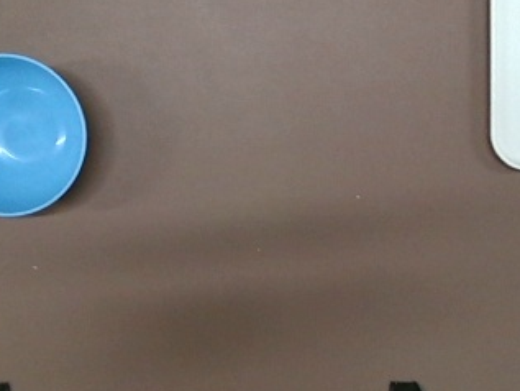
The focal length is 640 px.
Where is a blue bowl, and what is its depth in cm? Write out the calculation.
Pixel: (5, 135)
Opposite edges: (5, 55), (5, 216)
Apparent size = 216 − 55 = 161 px
True size ≈ 13.5 cm
Depth = focal length × true size ÷ apparent size = 640 × 13.5 ÷ 161 = 53.7 cm
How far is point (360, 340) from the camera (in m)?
0.584
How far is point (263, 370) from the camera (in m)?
0.587
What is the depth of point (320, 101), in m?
0.566
